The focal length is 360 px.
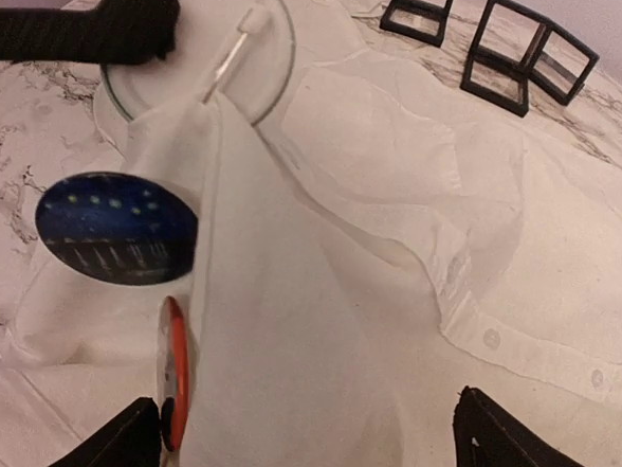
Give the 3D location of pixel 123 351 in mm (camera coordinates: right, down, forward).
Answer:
(-104, 65, 177)

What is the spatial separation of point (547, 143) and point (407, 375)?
250mm

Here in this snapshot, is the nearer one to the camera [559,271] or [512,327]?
[512,327]

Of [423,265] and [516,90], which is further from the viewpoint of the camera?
[516,90]

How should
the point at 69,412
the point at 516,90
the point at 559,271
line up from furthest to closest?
the point at 516,90 → the point at 559,271 → the point at 69,412

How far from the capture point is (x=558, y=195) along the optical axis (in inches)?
9.95

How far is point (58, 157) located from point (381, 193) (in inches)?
9.91

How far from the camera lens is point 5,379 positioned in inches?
6.26

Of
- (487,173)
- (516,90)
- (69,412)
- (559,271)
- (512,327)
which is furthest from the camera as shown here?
(516,90)

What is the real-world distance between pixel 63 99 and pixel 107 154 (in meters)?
0.111

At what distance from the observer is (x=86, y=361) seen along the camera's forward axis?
0.563ft

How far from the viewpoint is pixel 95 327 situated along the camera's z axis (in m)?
0.177

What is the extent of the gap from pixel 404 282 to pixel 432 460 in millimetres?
103

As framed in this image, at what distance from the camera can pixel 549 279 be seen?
21.5cm

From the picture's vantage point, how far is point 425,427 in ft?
0.552

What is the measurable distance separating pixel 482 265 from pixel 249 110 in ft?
0.628

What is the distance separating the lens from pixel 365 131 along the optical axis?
261mm

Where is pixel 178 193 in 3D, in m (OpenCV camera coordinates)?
(-0.030, -0.009, 0.079)

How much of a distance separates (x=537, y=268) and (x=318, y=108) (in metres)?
0.197

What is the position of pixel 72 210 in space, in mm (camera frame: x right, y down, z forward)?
(-51, -5, 67)

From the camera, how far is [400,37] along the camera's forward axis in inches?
13.39

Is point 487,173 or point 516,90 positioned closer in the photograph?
point 487,173

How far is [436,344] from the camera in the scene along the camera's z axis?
19.1 cm
